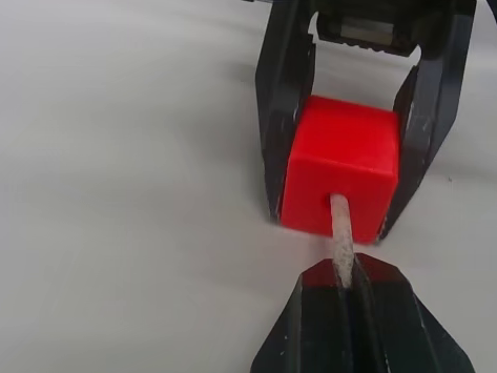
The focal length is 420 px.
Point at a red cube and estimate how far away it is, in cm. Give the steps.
Location: (344, 154)
Endpoints: (289, 159), (398, 181)
Apparent size = sqrt((398 - 289)^2 + (181 - 159)^2) = 111 px
True size: about 2.8 cm
Depth = focal length * true size / apparent size = 420 * 2.8 / 111 = 10.6 cm
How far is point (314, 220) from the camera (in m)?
0.117
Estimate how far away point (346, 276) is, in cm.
8.6
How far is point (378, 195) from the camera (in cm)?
10.8
